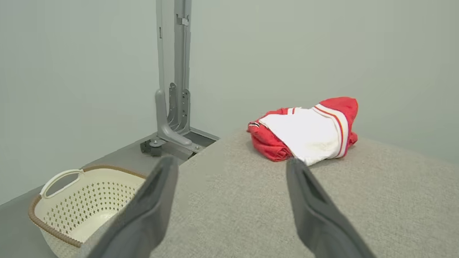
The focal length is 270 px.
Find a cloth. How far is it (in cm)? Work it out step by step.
Pixel: (303, 133)
Edge pixels: (253, 145), (351, 125)
Size in the image = √((351 − 253)² + (145 − 125)²) = 100 px
True size ≈ 14.5 cm
Distance = focal length × true size / size in the image = 270 × 14.5 / 100 = 39.1 cm
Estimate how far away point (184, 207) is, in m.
0.313
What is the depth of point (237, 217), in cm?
29.9
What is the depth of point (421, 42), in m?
0.643
